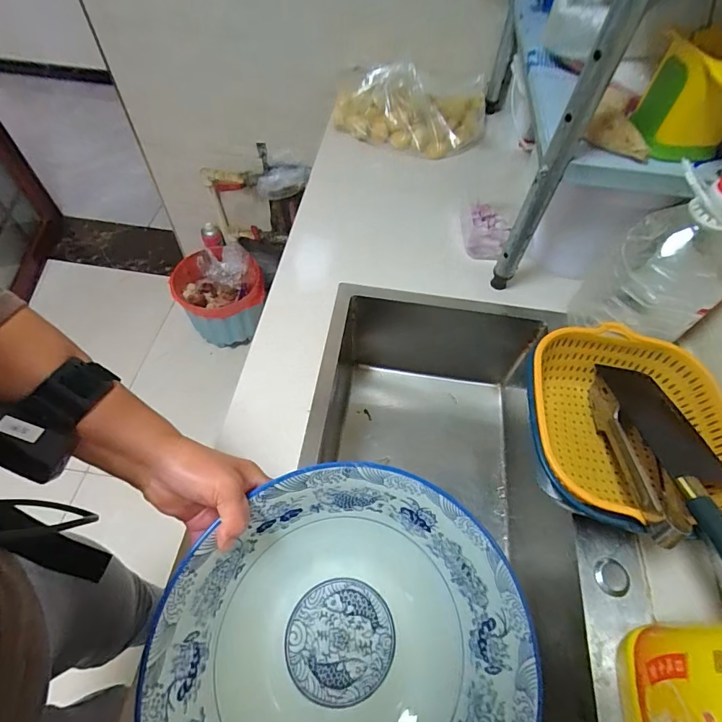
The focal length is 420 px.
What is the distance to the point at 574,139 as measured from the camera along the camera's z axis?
1.589ft

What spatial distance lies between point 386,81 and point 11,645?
1.00 m

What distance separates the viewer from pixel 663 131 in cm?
49.6

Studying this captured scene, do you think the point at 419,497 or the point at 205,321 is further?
the point at 205,321

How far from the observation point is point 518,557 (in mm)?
645

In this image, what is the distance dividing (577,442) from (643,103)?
43.7 centimetres

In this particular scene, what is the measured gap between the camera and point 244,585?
0.39 meters

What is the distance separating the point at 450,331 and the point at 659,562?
1.395 ft

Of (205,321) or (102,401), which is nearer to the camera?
(102,401)

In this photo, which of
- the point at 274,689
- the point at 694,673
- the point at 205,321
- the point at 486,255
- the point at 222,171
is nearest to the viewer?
the point at 694,673

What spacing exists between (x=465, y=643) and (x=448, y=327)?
0.47 meters

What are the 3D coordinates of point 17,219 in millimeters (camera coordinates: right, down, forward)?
(-1490, -612, 1829)

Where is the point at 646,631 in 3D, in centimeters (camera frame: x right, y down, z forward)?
(26.7, 25.2, 39.3)

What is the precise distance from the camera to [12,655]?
31.4 cm

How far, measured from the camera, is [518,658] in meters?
0.35

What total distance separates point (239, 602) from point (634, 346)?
0.55m

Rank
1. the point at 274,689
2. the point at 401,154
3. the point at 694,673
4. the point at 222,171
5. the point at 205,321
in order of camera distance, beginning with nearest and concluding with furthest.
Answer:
1. the point at 694,673
2. the point at 274,689
3. the point at 401,154
4. the point at 222,171
5. the point at 205,321

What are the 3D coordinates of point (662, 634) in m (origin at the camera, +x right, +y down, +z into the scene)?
(0.268, 0.243, 0.375)

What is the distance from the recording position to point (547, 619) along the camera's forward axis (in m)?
0.59

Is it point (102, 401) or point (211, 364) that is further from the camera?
point (211, 364)

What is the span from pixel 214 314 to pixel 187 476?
3.685ft

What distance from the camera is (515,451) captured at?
28.37 inches

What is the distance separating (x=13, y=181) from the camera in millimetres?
1726
